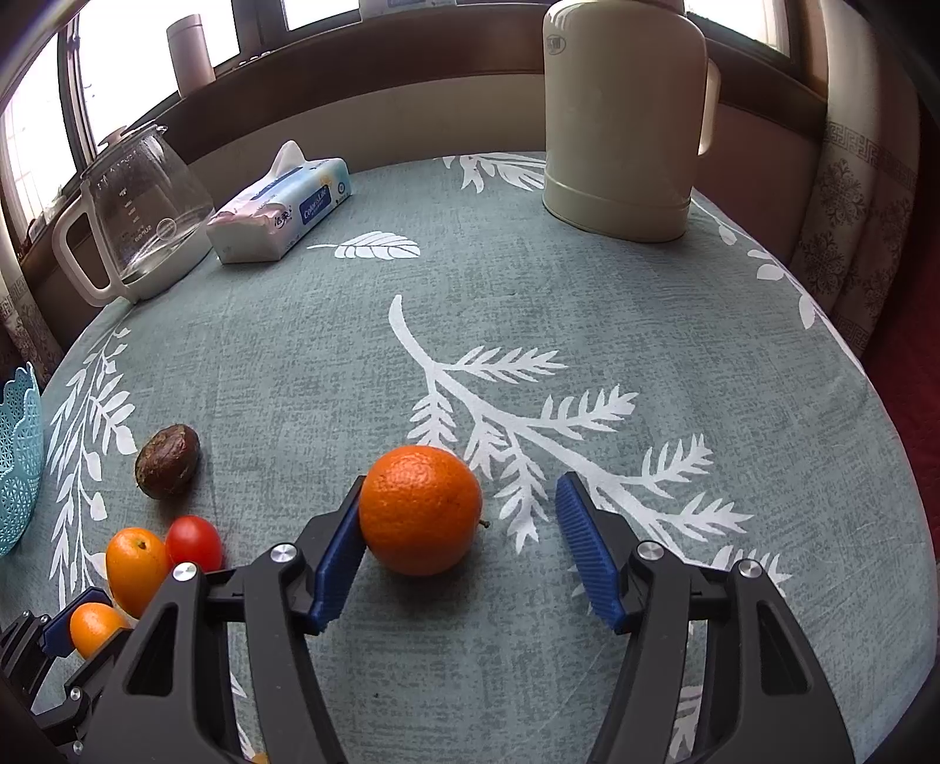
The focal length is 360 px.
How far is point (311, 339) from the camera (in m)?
0.182
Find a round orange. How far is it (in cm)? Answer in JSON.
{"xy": [419, 499], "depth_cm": 8.9}
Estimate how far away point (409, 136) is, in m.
0.404
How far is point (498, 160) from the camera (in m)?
0.333
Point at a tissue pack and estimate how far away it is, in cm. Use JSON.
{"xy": [279, 208], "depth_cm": 24.0}
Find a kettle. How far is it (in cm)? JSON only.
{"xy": [628, 107], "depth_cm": 15.9}
